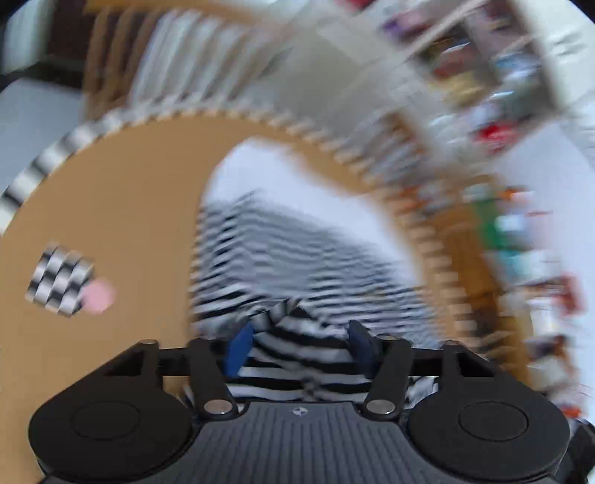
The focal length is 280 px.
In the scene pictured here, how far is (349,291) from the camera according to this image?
36.8 centimetres

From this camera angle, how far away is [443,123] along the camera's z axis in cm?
106.4

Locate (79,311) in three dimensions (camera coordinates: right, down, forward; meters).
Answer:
(-0.173, 0.039, 0.175)

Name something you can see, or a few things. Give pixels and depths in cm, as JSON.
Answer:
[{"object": "checkered marker", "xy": [60, 283], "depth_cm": 17.1}, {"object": "black-and-white striped shirt", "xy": [298, 260], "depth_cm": 33.3}, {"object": "round wooden table", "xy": [112, 208], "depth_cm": 22.6}]

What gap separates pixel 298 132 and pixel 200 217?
11.84 inches

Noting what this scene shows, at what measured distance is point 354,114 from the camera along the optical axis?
1066 millimetres

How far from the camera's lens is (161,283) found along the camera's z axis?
0.756 feet

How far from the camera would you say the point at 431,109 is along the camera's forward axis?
1.01 meters

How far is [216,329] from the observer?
9.35 inches

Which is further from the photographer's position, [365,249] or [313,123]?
[313,123]

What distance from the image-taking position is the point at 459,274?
3.133 ft

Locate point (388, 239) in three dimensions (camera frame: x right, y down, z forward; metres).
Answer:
(0.172, -0.042, 0.494)

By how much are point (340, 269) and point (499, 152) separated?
1.49m

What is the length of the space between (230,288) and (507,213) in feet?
3.49

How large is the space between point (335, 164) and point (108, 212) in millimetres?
410

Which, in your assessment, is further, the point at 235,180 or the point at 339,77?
the point at 339,77

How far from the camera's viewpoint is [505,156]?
1.18 meters

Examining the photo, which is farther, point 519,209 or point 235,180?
point 519,209
